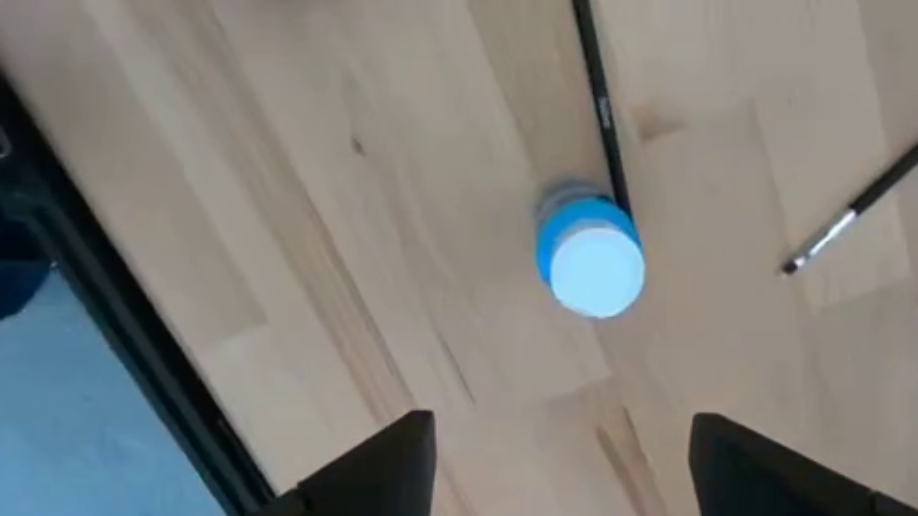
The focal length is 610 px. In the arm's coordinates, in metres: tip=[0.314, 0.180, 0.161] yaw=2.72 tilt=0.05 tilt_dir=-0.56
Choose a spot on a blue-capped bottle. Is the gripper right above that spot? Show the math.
Blue-capped bottle: pixel (589, 262)
Spot straight below the gripper: (560, 310)
Error right in the image ≈ 0.007 m
Error up in the image ≈ 0.014 m
Image right, in the arm's axes = (cos(yaw), sin(yaw)) = (cos(2.72), sin(2.72)) = (-0.912, 0.409)
Image up, in the arm's axes = (-sin(yaw), cos(yaw)) = (-0.409, -0.912)
Move = error right × image right + error up × image up = 0.007 × (-0.912, 0.409) + 0.014 × (-0.409, -0.912) = (-0.012, -0.010) m
Target = tip + move = (0.314, 0.180) + (-0.012, -0.010) = (0.302, 0.170) m
Length of the move = √((-0.012)² + (-0.010)²) = 0.016 m
Lined up (within 0.02 m)? 0.016 < 0.02, so yes
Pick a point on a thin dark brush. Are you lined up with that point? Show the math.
Thin dark brush: pixel (599, 110)
Spot straight below the gripper: (560, 310)
Error right in the image ≈ 0.016 m
Error up in the image ≈ 0.055 m
Image right, in the arm's axes = (cos(yaw), sin(yaw)) = (cos(2.72), sin(2.72)) = (-0.912, 0.409)
Image up, in the arm's axes = (-sin(yaw), cos(yaw)) = (-0.409, -0.912)
Move = error right × image right + error up × image up = 0.016 × (-0.912, 0.409) + 0.055 × (-0.409, -0.912) = (-0.037, -0.044) m
Target = tip + move = (0.314, 0.180) + (-0.037, -0.044) = (0.277, 0.136) m
Length of the move = √((-0.037)² + (-0.044)²) = 0.057 m
Lined up (within 0.02 m)? 0.057 ≥ 0.02, so no
